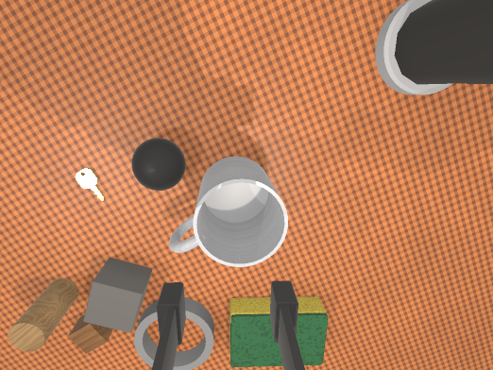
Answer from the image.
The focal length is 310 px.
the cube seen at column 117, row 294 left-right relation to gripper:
Left
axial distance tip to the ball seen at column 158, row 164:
13.7 centimeters
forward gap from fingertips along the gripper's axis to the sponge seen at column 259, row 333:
14.4 centimeters
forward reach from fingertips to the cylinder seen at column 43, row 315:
11.9 centimeters
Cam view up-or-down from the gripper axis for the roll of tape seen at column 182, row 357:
Down
